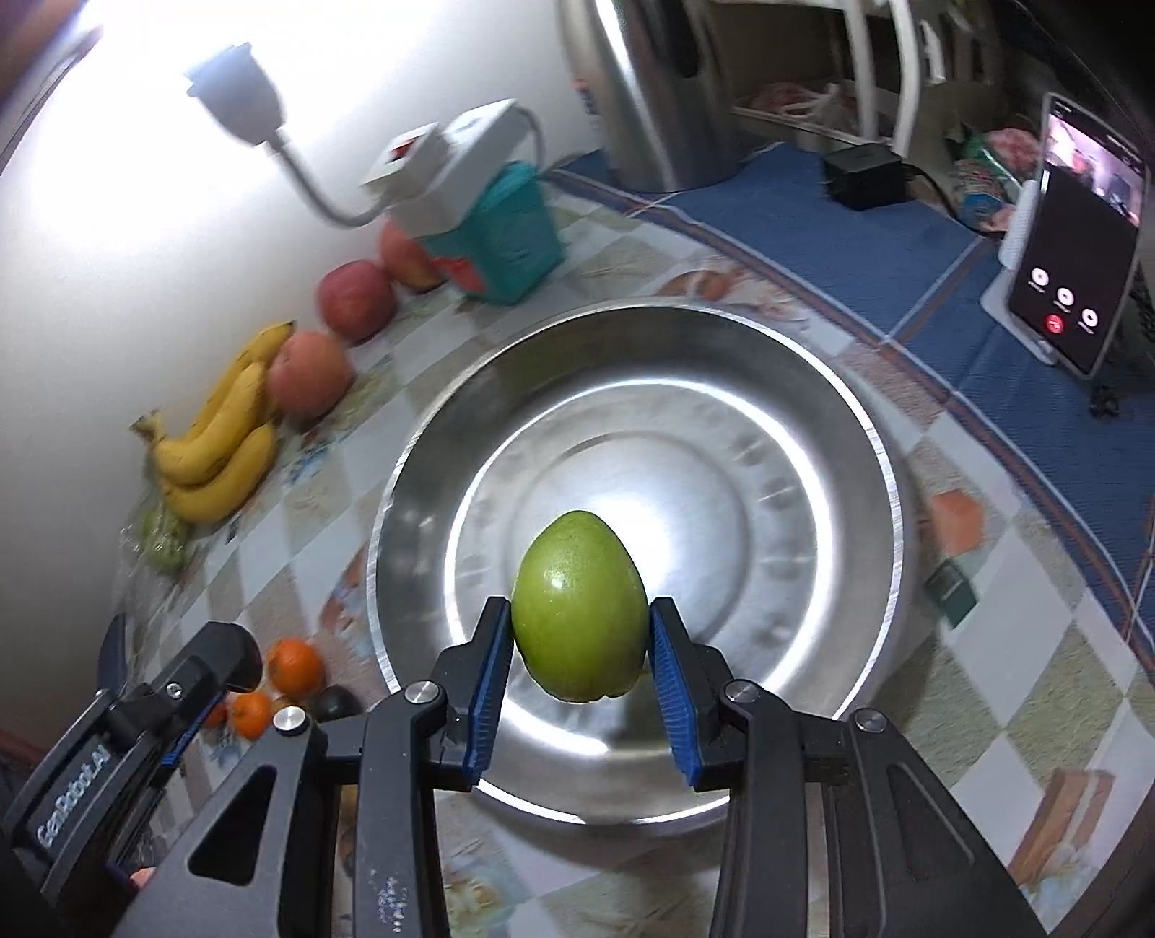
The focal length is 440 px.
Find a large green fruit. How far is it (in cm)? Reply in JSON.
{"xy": [579, 594], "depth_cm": 10.7}
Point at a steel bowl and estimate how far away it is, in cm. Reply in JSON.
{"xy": [731, 460], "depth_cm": 19.2}
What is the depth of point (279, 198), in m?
0.28
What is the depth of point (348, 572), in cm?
23.9
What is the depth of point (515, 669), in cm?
18.3
